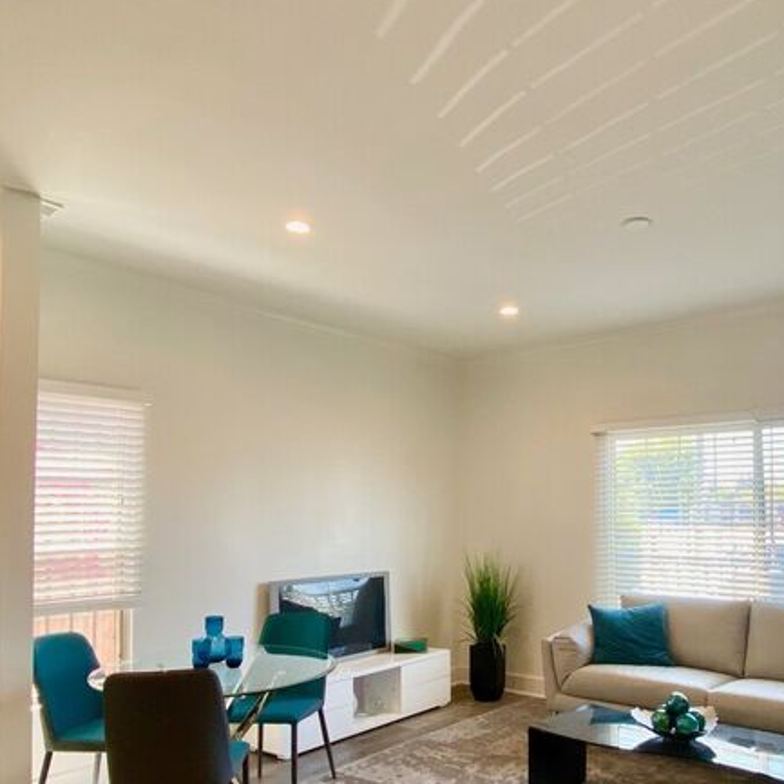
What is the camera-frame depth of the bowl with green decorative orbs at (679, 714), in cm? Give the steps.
Edge pixels: (631, 710), (716, 720)
Real size across the view ≈ 40.3 cm
Size in pixels = √((716 - 631)² + (720 - 710)²) = 86 px
Focal length ≈ 690 px
Distance = focal length · real size / size in pixels = 690 · 40.3 / 86 = 323.3 cm
